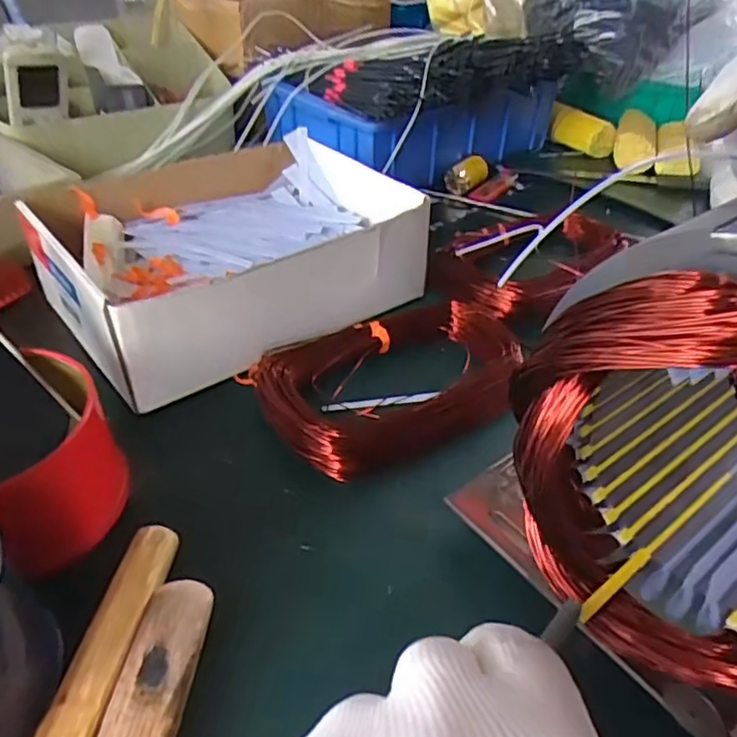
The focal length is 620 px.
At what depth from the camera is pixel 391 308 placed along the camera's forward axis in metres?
0.484

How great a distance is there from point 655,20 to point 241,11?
0.508 metres

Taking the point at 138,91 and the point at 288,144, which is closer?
the point at 288,144

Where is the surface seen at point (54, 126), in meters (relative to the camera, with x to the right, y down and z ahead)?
(-0.291, -0.224, 0.595)

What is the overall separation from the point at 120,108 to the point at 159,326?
1.274ft

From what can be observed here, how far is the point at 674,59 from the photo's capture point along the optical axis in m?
0.786

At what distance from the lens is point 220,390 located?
1.348 feet

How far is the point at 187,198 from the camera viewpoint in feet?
1.801

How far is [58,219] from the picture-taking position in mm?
459

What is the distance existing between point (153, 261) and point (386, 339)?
0.177 m

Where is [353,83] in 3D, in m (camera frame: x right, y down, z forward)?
(-0.015, -0.284, 0.632)

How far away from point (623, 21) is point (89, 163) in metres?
0.651

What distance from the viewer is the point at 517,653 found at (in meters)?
0.150

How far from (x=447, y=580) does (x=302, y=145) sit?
1.291 feet

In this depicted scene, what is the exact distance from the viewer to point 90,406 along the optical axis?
12.69 inches

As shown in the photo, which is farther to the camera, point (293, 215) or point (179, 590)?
point (293, 215)

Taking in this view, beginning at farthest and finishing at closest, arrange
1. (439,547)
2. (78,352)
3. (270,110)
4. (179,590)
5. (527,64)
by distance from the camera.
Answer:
1. (270,110)
2. (527,64)
3. (78,352)
4. (439,547)
5. (179,590)

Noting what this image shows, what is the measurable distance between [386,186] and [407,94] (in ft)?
0.547

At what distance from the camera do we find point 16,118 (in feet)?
1.896

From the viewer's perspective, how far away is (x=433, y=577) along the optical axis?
0.316 m

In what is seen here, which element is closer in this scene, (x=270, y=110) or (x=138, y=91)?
(x=138, y=91)

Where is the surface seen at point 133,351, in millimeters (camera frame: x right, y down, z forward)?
(-133, -9, 358)

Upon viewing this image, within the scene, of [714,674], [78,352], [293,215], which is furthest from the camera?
[293,215]
